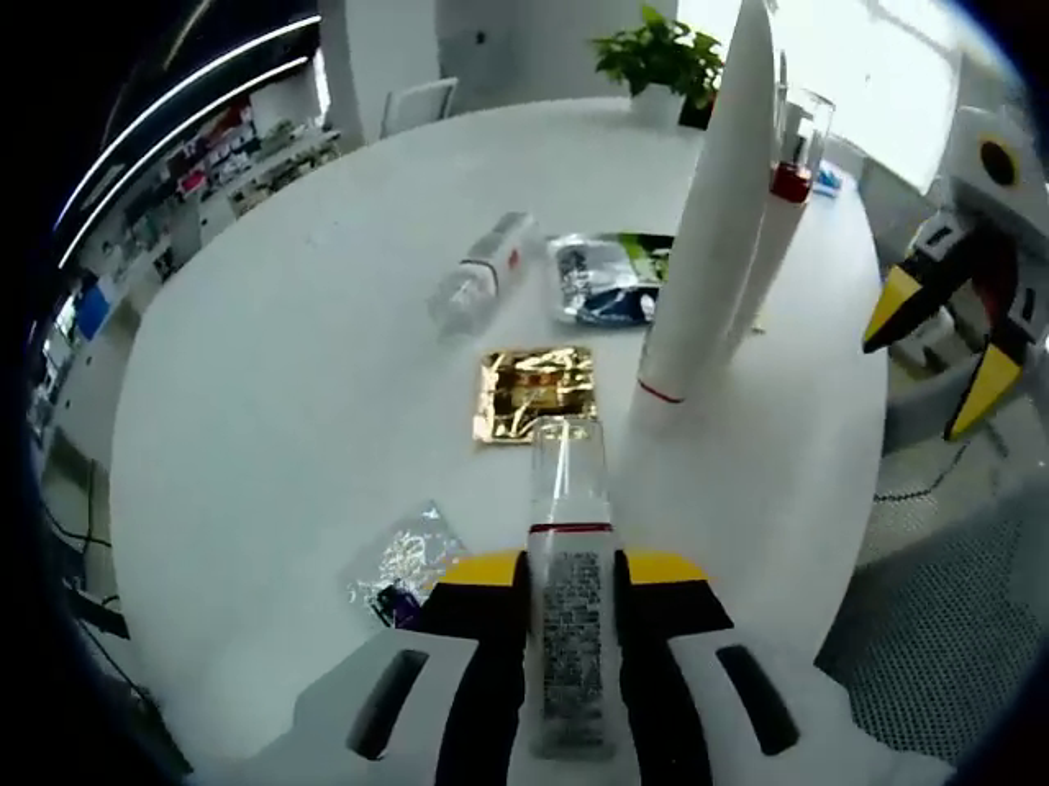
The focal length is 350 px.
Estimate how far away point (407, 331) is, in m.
0.217
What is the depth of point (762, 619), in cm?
12.0
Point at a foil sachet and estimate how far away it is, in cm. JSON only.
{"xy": [402, 562], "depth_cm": 13.7}
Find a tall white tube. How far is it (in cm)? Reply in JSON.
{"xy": [715, 213], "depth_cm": 7.6}
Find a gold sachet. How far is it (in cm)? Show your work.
Position in the image: (535, 393)
Endpoints: (477, 399), (593, 393)
Size in the image = sqrt((593 - 477)^2 + (399 - 393)^2) = 116 px
Real size ≈ 6.4 cm
Depth = focal length * real size / size in the image = 350 * 6.4 / 116 = 19.3 cm
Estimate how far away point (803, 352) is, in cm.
21.3
